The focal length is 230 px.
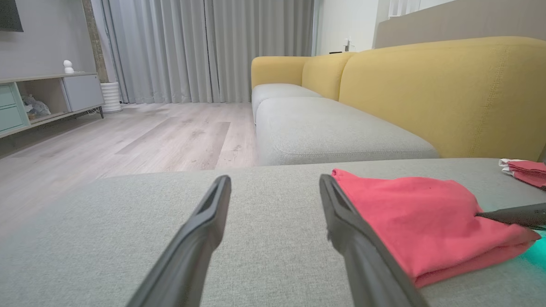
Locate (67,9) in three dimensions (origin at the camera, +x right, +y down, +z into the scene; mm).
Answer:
(-2247, -1582, 2415)

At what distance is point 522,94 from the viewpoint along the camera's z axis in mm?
597

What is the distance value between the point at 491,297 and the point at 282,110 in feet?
3.302

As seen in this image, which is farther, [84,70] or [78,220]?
[84,70]

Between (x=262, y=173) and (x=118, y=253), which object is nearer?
(x=118, y=253)

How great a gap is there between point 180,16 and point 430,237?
381.1 cm

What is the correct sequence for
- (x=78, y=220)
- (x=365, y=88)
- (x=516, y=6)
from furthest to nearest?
1. (x=365, y=88)
2. (x=516, y=6)
3. (x=78, y=220)

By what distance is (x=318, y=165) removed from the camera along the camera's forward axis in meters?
0.484

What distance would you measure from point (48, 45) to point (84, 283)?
119.87 inches

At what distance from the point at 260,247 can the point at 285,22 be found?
3663 millimetres

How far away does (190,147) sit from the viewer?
5.450 ft

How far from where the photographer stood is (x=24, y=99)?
1806 mm

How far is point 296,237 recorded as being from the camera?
26.2 cm

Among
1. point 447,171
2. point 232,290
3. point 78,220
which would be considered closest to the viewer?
point 232,290

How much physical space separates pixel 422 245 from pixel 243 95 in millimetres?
3568

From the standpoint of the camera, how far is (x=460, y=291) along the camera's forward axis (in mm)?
198

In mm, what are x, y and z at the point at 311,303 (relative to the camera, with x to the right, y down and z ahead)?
(34, 132, 191)

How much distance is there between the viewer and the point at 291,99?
1.406 m

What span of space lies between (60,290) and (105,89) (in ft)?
10.204

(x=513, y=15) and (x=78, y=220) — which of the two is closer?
(x=78, y=220)

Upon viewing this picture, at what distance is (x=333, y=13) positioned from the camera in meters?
2.573

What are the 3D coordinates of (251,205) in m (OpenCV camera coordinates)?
(-0.031, 0.075, 0.323)

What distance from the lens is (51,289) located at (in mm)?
202
